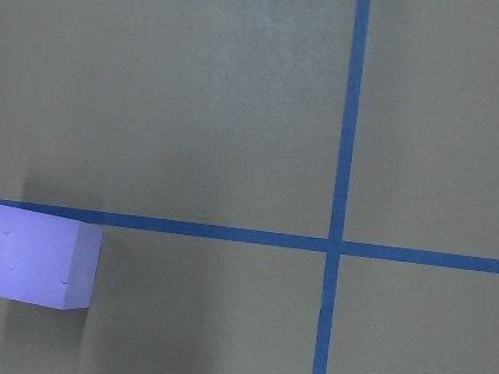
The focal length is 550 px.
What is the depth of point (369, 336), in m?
0.403
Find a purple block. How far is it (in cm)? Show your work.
Location: (40, 257)
Opposite edges: (31, 302), (49, 215)
Apparent size = sqrt((49 - 31)^2 + (302 - 215)^2) = 89 px
Physical size: about 5.9 cm
Depth = focal length * physical size / apparent size = 550 * 5.9 / 89 = 36.5 cm
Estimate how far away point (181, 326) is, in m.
0.413
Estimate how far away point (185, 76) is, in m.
0.425
